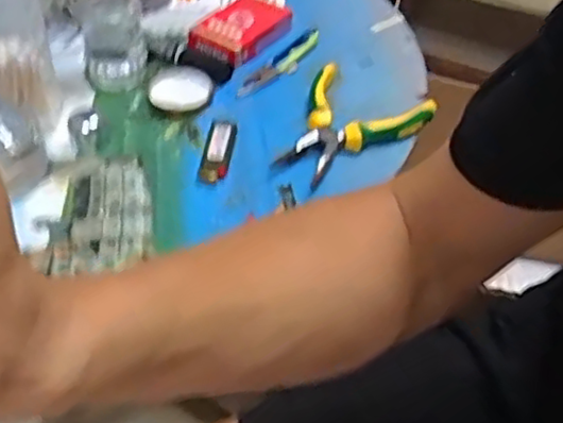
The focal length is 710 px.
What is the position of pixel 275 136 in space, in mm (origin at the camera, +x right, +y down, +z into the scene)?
(-5, -61, 575)

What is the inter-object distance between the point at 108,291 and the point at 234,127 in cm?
34.9

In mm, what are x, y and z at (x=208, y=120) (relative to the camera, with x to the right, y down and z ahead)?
(-59, -74, 578)

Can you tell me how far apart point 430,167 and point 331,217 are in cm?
6.0

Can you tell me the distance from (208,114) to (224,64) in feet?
0.220

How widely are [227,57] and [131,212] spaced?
0.198 metres

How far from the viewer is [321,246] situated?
12.65 inches

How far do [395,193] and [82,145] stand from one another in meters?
0.282

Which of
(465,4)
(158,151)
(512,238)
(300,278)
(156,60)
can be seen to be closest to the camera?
(300,278)

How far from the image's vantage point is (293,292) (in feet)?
0.962

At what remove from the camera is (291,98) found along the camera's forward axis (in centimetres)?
62.5

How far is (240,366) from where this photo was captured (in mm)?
275

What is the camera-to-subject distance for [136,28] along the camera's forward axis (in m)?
0.625

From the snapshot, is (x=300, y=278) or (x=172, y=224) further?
(x=172, y=224)

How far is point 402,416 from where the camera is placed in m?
0.548

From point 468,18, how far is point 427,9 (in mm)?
129

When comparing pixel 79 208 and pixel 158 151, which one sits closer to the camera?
pixel 79 208

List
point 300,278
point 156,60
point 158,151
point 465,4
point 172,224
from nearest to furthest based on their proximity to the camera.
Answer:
point 300,278 → point 172,224 → point 158,151 → point 156,60 → point 465,4

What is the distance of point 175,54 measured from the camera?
629 mm

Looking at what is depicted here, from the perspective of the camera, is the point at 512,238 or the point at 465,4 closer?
the point at 512,238

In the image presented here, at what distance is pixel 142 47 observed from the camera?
0.626 m

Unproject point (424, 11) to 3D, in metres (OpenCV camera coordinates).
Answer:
(0.353, -0.495, 1.765)

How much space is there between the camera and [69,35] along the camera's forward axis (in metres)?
0.663
